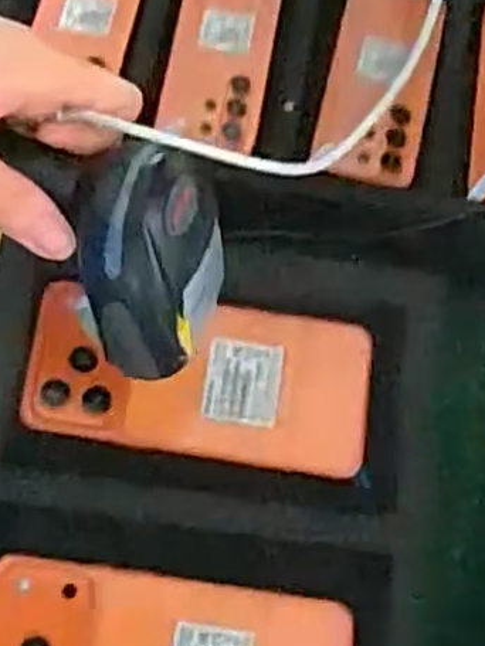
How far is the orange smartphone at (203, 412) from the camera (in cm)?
45.6
